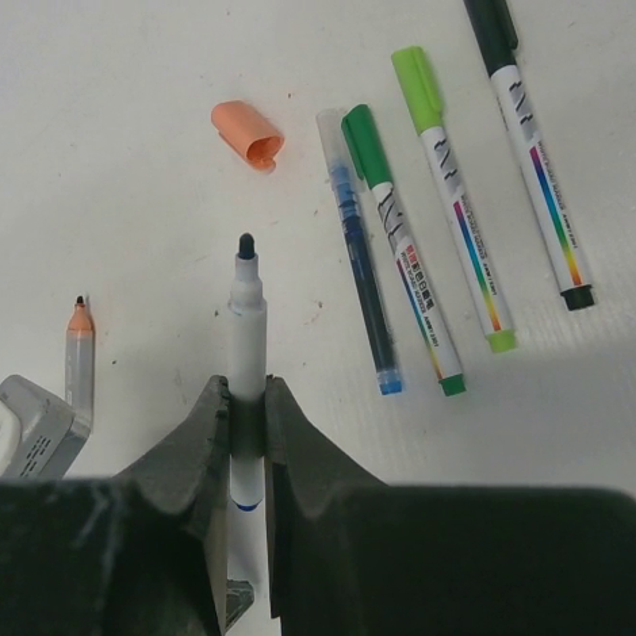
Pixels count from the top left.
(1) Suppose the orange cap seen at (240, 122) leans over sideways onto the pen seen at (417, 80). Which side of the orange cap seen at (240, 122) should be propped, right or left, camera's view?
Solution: Right
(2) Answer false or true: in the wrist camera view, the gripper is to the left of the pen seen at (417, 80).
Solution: True
